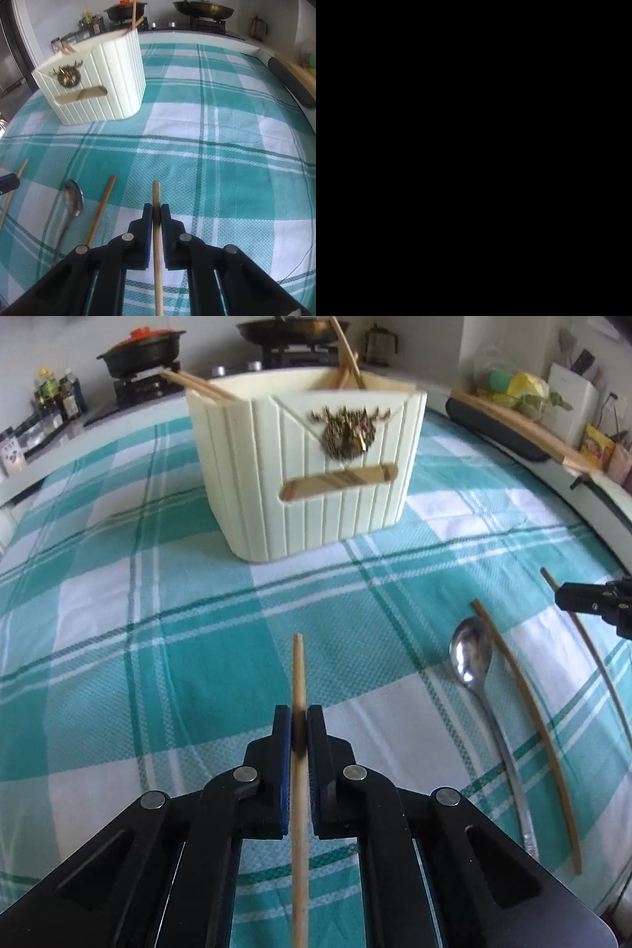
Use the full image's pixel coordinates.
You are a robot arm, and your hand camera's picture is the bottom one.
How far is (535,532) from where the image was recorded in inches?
11.10

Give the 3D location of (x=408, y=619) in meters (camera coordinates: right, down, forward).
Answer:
(0.064, -0.009, 0.201)

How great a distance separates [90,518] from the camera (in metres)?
0.270

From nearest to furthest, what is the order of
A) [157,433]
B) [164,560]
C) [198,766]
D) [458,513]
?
[198,766]
[164,560]
[458,513]
[157,433]

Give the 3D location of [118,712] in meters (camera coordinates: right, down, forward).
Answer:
(-0.123, 0.050, 0.154)

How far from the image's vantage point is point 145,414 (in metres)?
0.397

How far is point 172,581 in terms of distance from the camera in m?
0.212

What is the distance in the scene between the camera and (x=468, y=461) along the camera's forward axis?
37.3 cm

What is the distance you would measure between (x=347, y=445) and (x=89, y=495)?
1.235ft

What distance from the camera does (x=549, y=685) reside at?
0.175 meters

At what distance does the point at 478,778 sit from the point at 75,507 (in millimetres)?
519

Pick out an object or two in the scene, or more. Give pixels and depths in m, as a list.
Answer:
- wooden chopstick (297, 670): 0.138 m
- teal-and-white checked tablecloth (152, 618): 0.193 m
- cream ribbed utensil holder (312, 486): 0.184 m
- loose chopstick (533, 707): 0.162 m
- metal spoon (472, 656): 0.170 m

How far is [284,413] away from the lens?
0.434ft

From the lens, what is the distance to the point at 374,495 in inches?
8.49

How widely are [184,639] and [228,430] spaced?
0.134 m

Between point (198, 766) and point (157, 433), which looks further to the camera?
point (157, 433)
